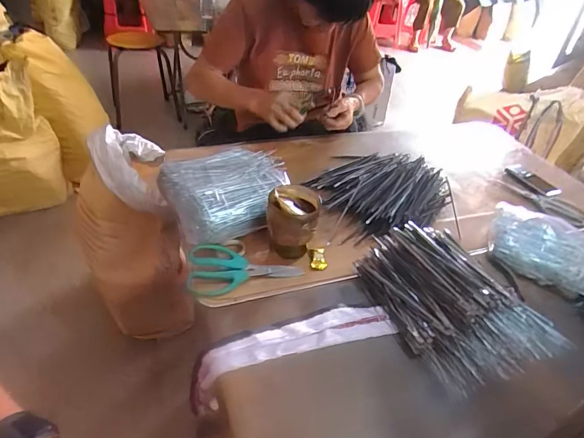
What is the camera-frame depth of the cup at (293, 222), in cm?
69.3
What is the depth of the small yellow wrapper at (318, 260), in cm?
69.8
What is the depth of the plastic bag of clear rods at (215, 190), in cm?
75.9
